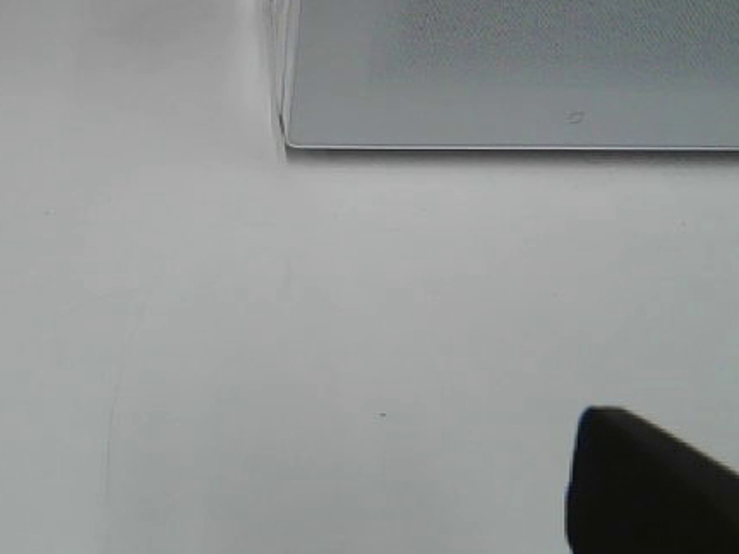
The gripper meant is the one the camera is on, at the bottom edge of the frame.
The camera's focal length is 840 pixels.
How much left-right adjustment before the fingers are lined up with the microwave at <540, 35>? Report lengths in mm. 170 right
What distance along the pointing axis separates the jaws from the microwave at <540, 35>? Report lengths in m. 0.393
